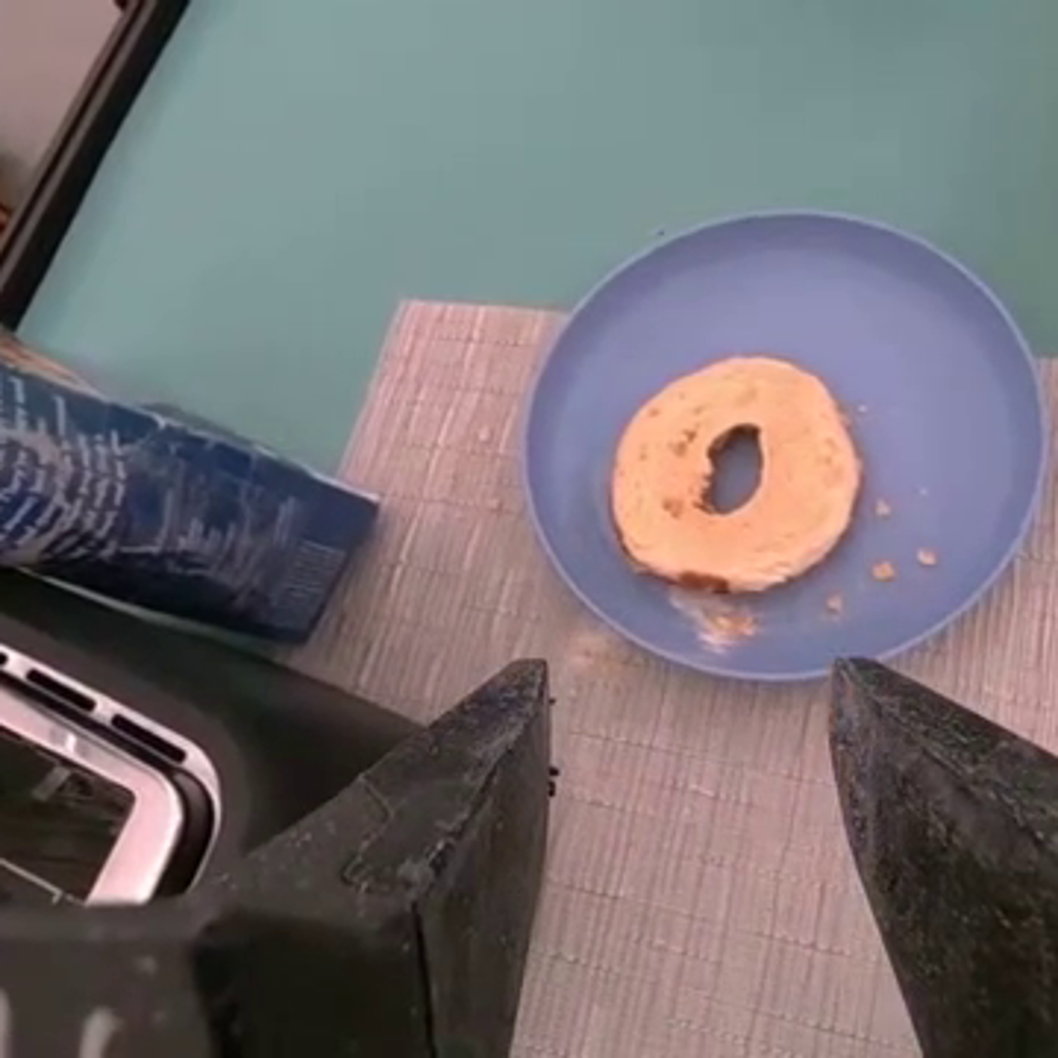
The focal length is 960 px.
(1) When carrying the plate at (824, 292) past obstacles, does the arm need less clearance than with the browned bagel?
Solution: No.
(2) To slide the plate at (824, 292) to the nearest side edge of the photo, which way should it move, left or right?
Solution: Right.
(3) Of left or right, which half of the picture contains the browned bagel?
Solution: Right.
